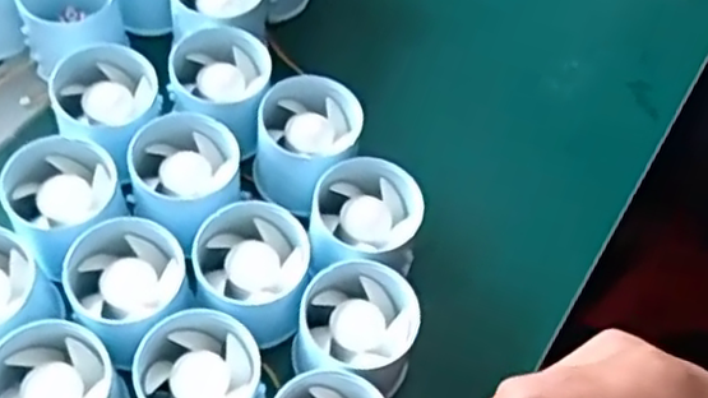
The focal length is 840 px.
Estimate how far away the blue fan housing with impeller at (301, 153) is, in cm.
42.7
